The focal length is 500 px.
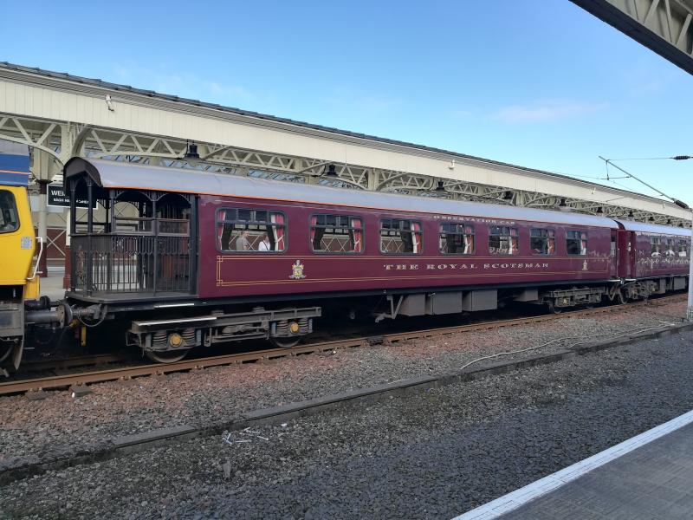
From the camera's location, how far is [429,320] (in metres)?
14.2

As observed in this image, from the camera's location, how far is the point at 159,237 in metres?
8.31

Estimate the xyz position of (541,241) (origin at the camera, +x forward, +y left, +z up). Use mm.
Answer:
(14664, -5726, 546)

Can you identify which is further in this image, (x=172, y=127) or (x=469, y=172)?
(x=469, y=172)

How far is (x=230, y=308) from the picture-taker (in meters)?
9.27

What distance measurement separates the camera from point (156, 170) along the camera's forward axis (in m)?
8.30

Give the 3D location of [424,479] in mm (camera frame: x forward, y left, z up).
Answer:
(4402, -690, -1933)

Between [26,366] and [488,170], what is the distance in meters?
22.1

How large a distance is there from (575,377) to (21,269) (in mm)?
8331

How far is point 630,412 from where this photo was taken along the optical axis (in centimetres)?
641

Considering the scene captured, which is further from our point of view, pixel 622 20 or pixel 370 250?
pixel 370 250

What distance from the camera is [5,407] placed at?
20.2 feet

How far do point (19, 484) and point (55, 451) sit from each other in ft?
2.00

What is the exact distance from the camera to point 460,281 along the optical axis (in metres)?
12.6

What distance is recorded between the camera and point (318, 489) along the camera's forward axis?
166 inches

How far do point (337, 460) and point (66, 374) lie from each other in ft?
16.5

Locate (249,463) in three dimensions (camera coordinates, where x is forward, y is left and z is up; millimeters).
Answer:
(4695, 907, -1907)

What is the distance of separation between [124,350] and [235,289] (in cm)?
258

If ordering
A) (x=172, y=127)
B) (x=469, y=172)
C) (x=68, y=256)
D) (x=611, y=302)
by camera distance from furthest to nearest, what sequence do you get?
1. (x=469, y=172)
2. (x=611, y=302)
3. (x=172, y=127)
4. (x=68, y=256)

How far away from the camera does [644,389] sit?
747 centimetres

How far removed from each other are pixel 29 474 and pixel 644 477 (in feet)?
17.0

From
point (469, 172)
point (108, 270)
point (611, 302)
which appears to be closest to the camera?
point (108, 270)

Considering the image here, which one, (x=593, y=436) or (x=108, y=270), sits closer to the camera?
(x=593, y=436)
